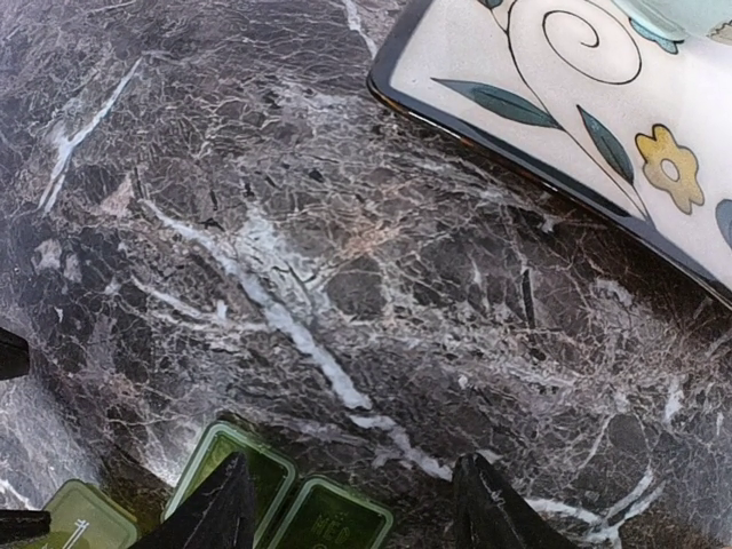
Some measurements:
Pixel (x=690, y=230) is 1.5 centimetres above the work surface.
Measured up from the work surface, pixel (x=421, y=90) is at 1.7 centimetres.
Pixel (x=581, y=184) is 1.9 centimetres above the work surface.
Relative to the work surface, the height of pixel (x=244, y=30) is 0.0 centimetres.
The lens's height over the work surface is 10.6 centimetres.
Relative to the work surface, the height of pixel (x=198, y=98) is 0.0 centimetres.
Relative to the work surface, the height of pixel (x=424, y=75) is 1.7 centimetres.
